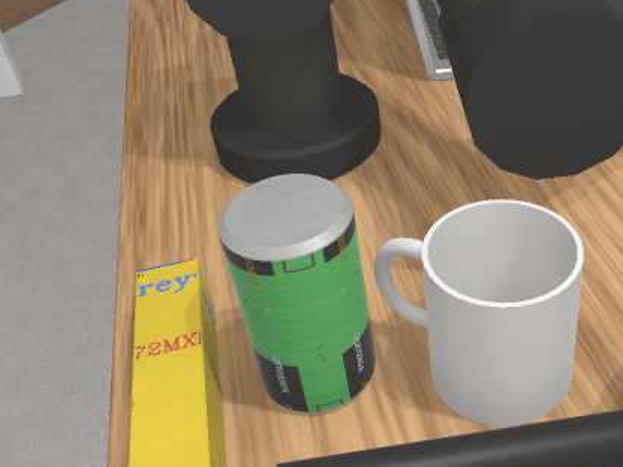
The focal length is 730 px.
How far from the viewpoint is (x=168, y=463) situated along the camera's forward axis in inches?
14.13

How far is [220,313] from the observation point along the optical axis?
0.494 meters

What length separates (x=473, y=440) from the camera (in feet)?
0.850

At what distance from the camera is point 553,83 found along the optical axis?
0.372 metres
